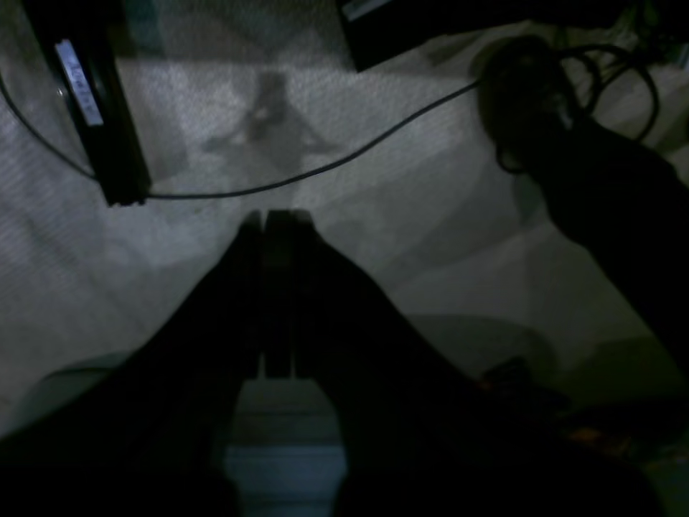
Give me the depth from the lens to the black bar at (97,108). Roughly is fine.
37cm
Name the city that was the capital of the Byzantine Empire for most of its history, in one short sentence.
It was Constantinople.
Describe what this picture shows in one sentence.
A dark gripper reaches over a dimly lit, pale textured surface with a thin dark cable running across it and several dark objects around the edges.
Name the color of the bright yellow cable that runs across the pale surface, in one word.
Black.
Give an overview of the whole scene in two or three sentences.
The scene is very dim, with a pale, textured surface seen from a gripper-mounted camera whose dark silhouette fills the lower middle. A thin cable curves across the surface, passing a long black object with a light label at the upper left. Another black object sits at the top, and a dark shape with looping cables is on the right.
